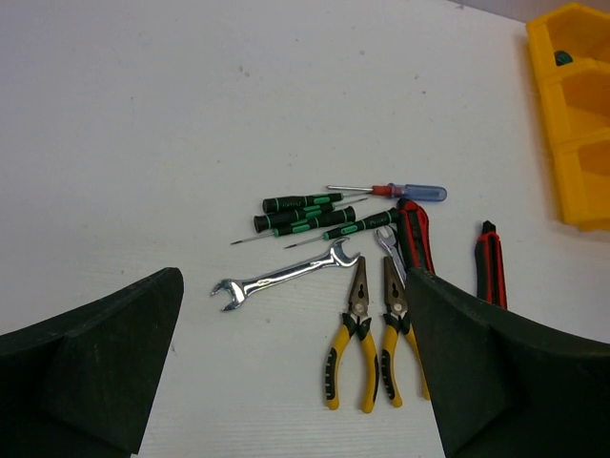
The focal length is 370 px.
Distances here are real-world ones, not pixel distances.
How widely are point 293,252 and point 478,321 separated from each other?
1.093ft

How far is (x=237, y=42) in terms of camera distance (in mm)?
488

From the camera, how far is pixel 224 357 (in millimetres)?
366

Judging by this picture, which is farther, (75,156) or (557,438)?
(75,156)

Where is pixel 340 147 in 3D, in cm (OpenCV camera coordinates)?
(4.3, -11.1, 47.7)

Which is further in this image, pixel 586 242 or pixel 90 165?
pixel 586 242

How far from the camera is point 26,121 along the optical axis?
38.7 centimetres

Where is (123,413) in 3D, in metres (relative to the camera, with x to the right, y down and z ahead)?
(-0.052, 0.050, 0.103)

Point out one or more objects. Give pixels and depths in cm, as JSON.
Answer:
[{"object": "silver wrench", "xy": [284, 277], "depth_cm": 40.3}, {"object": "blue-and-red screwdriver", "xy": [405, 191], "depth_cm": 46.7}]

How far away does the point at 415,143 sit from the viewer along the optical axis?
510mm

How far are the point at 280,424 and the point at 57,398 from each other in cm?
32.1

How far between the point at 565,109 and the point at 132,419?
0.662 m

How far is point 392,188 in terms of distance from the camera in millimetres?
461

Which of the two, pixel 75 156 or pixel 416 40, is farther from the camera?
pixel 416 40

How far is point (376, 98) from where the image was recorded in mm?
518

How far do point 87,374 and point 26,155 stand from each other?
1.282 ft

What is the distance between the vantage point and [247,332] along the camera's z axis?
37.8cm

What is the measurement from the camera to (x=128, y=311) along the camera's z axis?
0.347 feet
